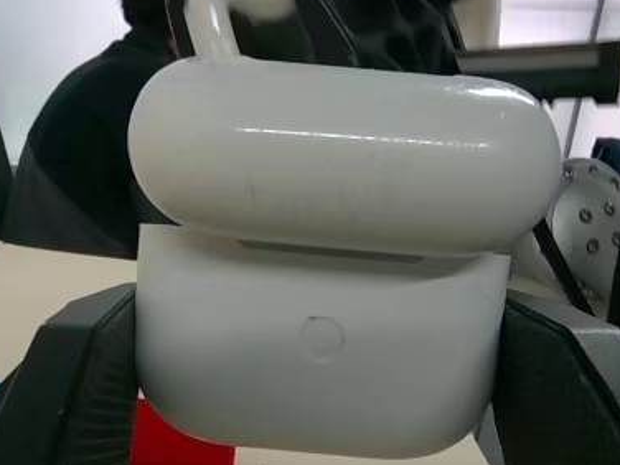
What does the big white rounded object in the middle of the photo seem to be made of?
Glossy plastic
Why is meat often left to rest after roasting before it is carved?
Resting helps the meat keep its juices when it is cut.
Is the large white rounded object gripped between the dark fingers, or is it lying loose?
Gripped between the fingers
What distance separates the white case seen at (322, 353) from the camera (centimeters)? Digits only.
8.5
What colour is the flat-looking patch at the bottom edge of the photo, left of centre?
Red
